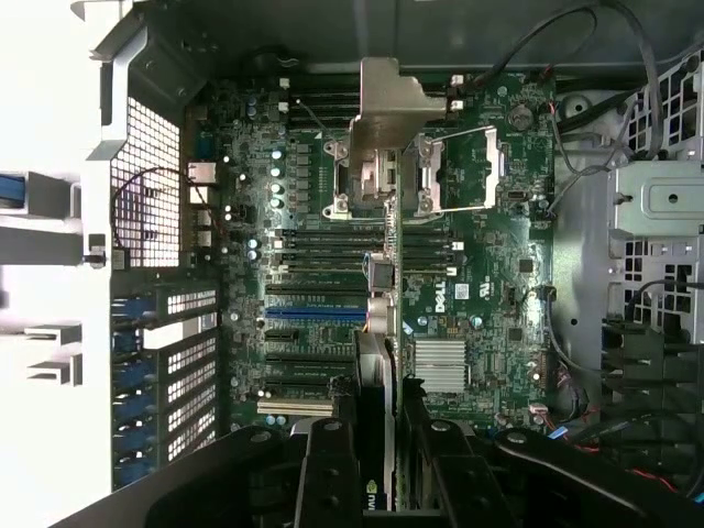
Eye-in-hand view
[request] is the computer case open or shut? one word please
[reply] open
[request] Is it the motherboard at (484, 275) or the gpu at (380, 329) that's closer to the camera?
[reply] the gpu
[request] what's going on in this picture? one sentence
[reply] a black gripper is holding a circuit card with a metal bracket edge-on above a green dell motherboard inside a computer case.
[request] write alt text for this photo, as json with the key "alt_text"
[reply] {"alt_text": "view from above of a robot gripper holding a computer card over a green motherboard in a metal case"}
